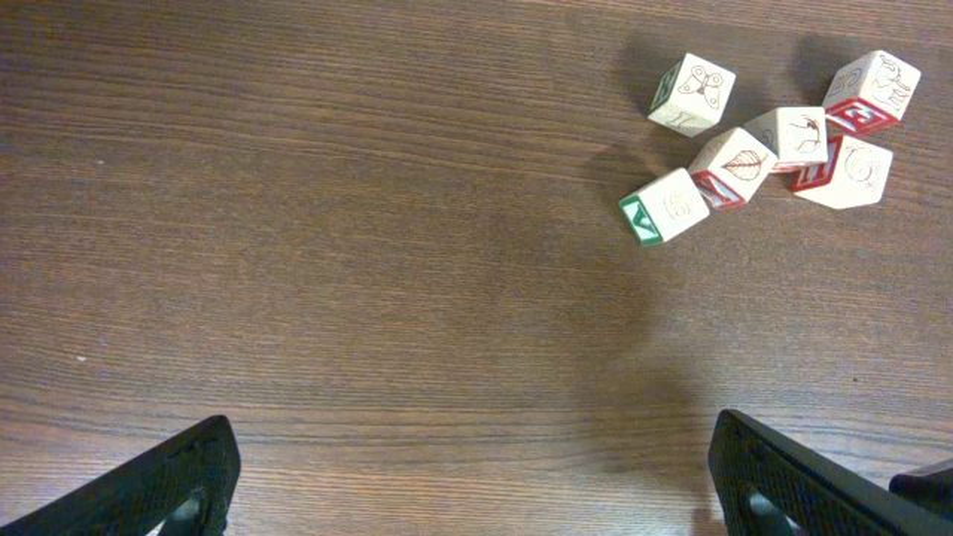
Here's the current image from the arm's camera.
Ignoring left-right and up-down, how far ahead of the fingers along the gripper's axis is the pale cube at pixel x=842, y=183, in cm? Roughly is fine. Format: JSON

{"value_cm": 19}

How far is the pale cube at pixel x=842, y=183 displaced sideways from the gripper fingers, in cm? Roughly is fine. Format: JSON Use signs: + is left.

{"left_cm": -20}

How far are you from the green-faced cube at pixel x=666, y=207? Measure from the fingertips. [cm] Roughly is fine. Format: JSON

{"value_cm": 20}

